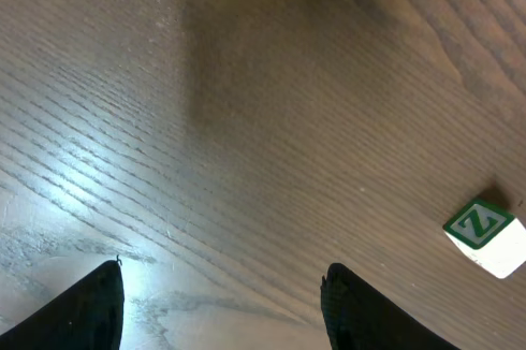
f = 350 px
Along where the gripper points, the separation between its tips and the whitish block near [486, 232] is 9.6 cm.
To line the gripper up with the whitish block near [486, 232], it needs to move 15.8 cm right.
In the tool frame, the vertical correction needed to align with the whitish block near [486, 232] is 5.9 cm down.
